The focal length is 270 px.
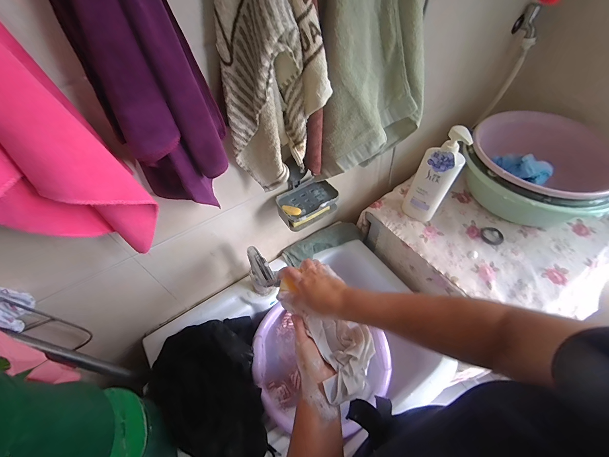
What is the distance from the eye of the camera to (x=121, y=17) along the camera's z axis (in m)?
0.26

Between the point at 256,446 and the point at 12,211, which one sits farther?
the point at 256,446

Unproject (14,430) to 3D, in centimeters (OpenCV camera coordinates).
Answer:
(-27.8, 19.4, 26.0)

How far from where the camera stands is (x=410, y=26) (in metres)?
0.40

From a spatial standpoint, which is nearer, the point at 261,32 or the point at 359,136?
the point at 261,32

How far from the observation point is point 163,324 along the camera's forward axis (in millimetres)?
724

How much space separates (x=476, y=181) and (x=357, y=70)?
19.35 inches

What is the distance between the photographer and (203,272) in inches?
27.01

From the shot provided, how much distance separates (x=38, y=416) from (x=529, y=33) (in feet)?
4.05

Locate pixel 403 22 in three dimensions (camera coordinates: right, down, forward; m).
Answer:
(0.148, -0.306, 0.402)

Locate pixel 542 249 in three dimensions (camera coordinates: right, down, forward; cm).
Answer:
(61.8, 5.4, 70.1)

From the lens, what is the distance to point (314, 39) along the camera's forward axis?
1.146ft

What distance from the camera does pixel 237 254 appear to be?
2.317 feet

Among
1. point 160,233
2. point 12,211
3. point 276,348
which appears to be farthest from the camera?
point 276,348

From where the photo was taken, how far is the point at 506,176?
2.166 feet

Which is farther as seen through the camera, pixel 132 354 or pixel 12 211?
pixel 132 354

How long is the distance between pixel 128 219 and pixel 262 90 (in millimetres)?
267

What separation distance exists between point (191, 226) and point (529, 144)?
100.2 cm

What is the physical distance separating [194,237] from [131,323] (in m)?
0.27

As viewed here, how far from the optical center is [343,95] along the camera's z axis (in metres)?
0.44

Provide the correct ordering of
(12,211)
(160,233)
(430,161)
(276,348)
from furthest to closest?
(276,348) → (430,161) → (160,233) → (12,211)

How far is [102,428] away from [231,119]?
1.514 feet

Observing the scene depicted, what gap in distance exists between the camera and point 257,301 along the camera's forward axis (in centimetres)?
75.4
